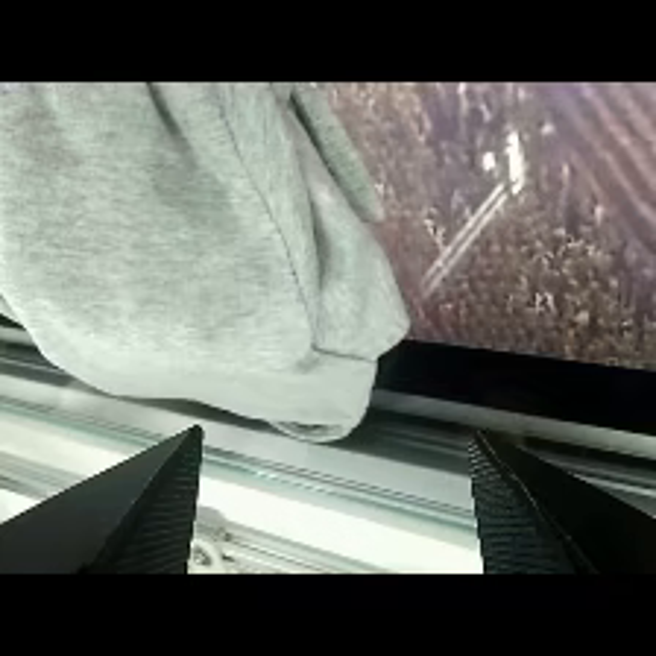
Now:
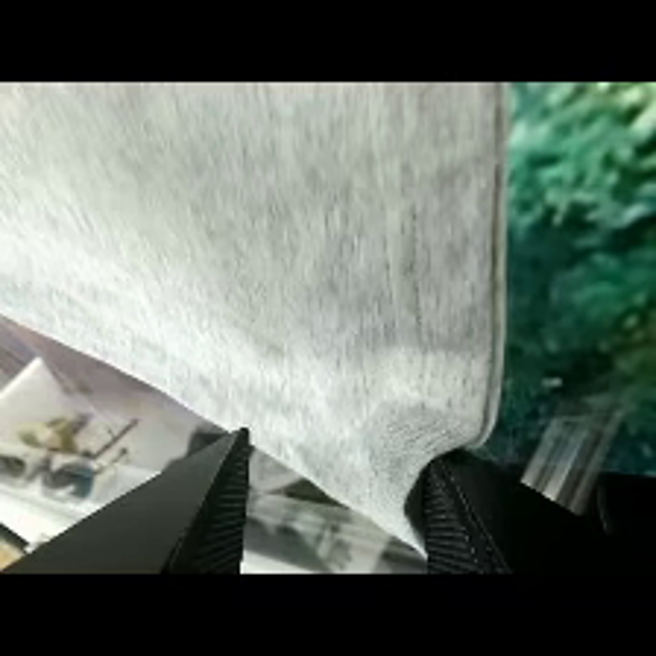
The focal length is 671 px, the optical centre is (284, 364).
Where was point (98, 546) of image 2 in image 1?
on the gripper
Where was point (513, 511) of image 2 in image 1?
on the gripper
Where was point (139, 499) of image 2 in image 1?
on the gripper
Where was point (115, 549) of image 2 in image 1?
on the gripper
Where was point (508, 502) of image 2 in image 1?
on the gripper
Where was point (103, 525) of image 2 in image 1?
on the gripper
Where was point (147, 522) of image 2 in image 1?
on the gripper
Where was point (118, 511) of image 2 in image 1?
on the gripper
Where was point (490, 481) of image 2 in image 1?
on the gripper
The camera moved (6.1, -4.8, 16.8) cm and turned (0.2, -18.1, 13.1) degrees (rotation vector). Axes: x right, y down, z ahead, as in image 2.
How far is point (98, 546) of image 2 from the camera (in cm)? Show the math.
In image 1: it moves with the camera, so can't triangulate
Depth ≈ 11.0 cm
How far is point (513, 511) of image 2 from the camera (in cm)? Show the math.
In image 1: it moves with the camera, so can't triangulate
Depth ≈ 12.5 cm
